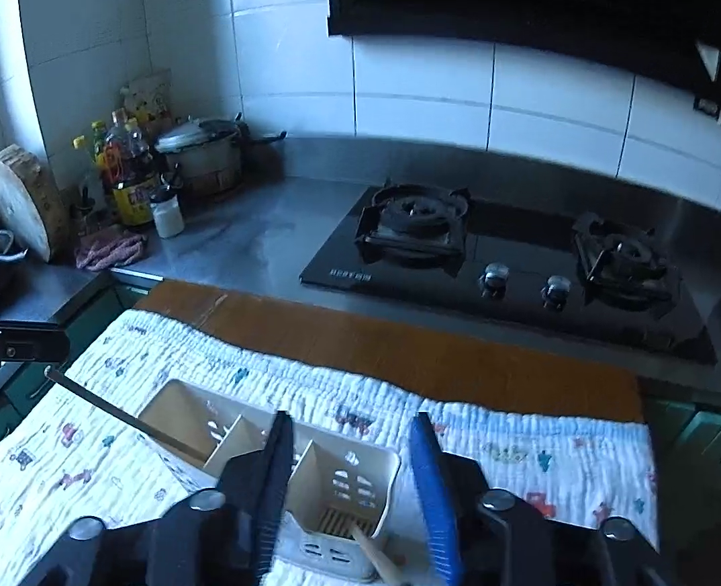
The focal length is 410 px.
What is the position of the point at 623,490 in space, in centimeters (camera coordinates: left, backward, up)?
(-28.4, -34.0, -20.5)

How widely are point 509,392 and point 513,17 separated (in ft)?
2.37

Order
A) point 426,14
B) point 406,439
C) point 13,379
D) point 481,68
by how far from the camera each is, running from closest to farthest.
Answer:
point 406,439
point 13,379
point 426,14
point 481,68

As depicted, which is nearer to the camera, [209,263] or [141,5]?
[209,263]

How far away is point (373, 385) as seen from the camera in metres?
0.47

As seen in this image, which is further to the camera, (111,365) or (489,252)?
(489,252)

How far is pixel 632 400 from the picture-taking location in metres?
0.45

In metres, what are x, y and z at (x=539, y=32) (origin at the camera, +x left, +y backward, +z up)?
(-0.365, -0.664, 0.535)

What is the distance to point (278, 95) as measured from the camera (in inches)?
39.05

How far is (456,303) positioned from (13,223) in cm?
104.5

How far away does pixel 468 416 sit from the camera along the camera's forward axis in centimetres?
43.6

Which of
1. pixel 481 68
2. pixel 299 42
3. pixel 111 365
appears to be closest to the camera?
pixel 111 365

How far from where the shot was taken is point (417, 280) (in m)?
0.69

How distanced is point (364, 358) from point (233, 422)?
9.54 inches

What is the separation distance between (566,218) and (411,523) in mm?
800

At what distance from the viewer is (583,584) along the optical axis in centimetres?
6.0

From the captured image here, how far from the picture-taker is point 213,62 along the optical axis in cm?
97.6

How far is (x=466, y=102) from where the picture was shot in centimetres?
86.4

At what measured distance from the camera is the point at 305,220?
87.4 centimetres

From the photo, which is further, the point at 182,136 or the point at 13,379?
the point at 182,136

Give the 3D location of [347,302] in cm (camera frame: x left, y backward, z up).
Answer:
(2.0, -64.4, -1.4)

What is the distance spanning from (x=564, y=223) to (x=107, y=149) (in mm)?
1055

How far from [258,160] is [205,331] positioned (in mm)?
667
